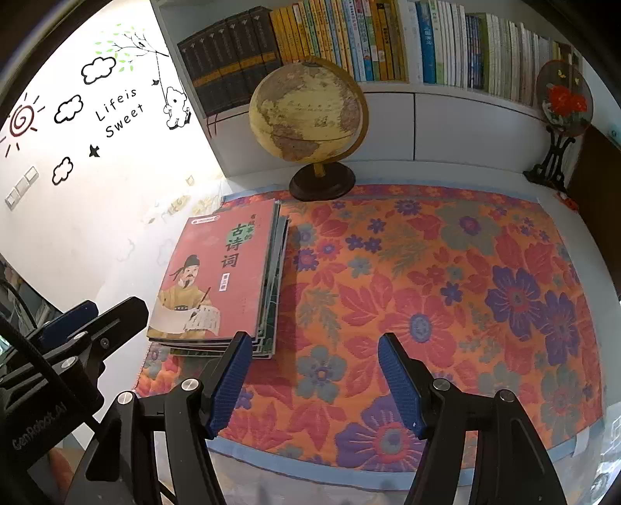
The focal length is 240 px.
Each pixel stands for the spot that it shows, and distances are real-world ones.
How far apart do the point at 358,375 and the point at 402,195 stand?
327 mm

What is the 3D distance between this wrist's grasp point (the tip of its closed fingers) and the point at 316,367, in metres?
0.15

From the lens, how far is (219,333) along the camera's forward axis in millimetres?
241

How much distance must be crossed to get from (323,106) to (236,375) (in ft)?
1.11

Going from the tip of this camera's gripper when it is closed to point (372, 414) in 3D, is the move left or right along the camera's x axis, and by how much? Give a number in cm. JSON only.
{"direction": "right", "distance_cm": 6.0}

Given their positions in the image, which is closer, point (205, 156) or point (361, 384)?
point (361, 384)

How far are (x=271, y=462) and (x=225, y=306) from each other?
7.38 inches

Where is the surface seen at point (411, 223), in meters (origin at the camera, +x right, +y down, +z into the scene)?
(0.158, -0.083, 0.354)

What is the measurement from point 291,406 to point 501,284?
32.1 centimetres

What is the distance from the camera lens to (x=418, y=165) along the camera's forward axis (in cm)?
46.8

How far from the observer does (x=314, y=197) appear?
438mm

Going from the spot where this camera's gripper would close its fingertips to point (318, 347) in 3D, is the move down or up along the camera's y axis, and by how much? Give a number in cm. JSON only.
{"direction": "down", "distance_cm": 4.8}

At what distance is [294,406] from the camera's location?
236 millimetres

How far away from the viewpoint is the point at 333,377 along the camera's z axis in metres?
0.25

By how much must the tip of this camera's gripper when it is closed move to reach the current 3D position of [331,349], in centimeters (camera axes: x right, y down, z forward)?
(2.0, 4.9, 13.8)

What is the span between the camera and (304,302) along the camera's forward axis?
31.1cm

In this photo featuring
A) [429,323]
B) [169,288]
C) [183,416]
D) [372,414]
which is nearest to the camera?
[183,416]

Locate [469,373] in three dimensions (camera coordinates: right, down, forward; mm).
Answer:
(177, 112, 214)

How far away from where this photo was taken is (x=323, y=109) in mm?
278

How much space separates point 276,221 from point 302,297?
11.7 cm

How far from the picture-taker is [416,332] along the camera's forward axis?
25.8 cm

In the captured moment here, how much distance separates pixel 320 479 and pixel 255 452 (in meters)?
0.08

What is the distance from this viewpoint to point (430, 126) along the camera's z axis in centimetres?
40.5

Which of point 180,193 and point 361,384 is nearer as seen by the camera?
point 361,384

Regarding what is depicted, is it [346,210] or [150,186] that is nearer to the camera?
[346,210]

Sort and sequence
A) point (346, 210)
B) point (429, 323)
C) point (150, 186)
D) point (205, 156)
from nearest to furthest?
point (429, 323) < point (346, 210) < point (150, 186) < point (205, 156)

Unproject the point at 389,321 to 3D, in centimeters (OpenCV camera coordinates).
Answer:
(9.1, 5.6, 27.2)
